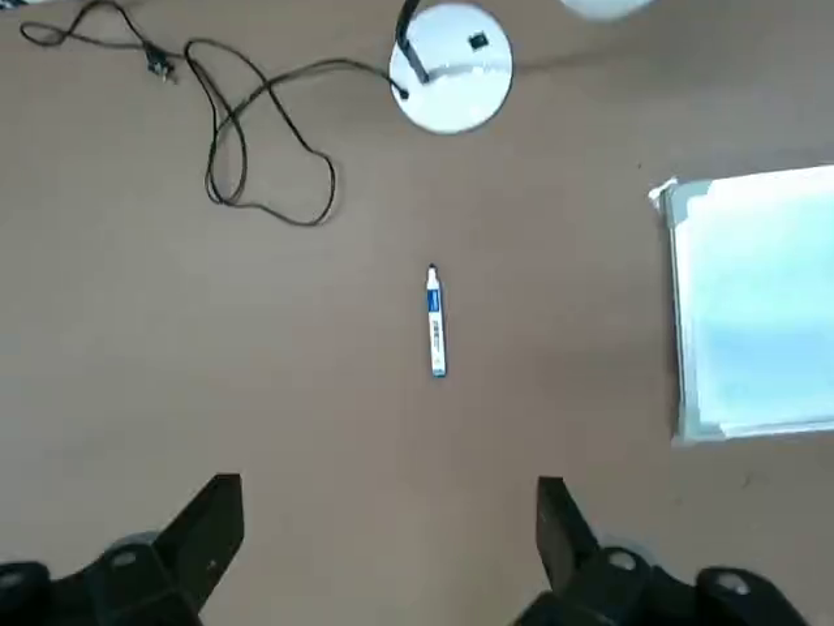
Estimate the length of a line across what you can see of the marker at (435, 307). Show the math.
Real size ≈ 13.4 cm
Edges: (433, 265), (439, 377)
Size in the image = √((439 − 433)² + (377 − 265)²) = 112 px
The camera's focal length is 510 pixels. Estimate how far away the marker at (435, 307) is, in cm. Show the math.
Distance = focal length × real size / size in the image = 510 × 13.4 / 112 = 61.0 cm
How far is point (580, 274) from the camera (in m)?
0.591
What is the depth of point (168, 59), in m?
0.615
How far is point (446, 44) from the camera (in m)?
0.566
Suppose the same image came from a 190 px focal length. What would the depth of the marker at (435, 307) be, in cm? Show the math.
Distance = focal length × real size / size in the image = 190 × 13.4 / 112 = 22.7 cm
